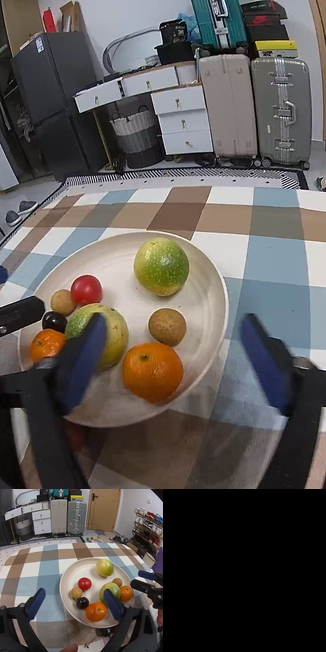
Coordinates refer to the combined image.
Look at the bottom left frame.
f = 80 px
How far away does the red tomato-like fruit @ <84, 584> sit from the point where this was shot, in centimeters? About 17.3 centimeters.
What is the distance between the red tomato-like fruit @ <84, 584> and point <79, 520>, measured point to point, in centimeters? About 156.6 centimeters.
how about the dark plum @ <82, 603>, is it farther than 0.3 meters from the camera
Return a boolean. False
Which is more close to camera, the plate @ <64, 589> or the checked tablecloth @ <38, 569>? The plate.
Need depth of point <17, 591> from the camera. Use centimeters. About 15.6 centimeters.
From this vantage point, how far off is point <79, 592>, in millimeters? About 161 millimeters.
